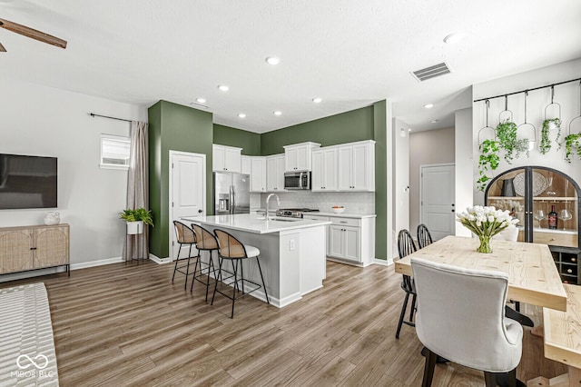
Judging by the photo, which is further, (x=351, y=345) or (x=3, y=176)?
(x=3, y=176)

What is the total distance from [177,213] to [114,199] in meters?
1.17

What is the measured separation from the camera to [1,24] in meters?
2.34

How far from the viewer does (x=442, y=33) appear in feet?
9.59

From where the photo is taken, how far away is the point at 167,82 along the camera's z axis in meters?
4.29

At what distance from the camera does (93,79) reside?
4180 mm

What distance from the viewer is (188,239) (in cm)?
390

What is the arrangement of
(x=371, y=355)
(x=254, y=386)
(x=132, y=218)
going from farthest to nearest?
(x=132, y=218), (x=371, y=355), (x=254, y=386)

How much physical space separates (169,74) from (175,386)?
3.86m

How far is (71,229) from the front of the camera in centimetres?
471

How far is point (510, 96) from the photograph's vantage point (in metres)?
4.02

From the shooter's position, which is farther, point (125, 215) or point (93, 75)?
point (125, 215)

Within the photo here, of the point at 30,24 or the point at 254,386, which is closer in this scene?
the point at 254,386

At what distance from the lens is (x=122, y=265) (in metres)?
4.99

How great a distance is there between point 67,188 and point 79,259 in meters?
1.26

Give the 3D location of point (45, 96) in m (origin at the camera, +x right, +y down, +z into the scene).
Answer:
(-4.03, -1.59, 4.48)

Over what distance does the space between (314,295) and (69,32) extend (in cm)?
414

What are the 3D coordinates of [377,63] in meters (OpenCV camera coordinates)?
(1.16, -1.74, 3.63)

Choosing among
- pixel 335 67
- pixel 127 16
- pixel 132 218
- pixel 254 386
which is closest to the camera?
pixel 254 386

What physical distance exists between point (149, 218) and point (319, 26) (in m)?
4.41

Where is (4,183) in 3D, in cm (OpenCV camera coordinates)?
(-430, -14, 408)

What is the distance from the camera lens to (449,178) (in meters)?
7.17

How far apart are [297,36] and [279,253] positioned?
96.5 inches
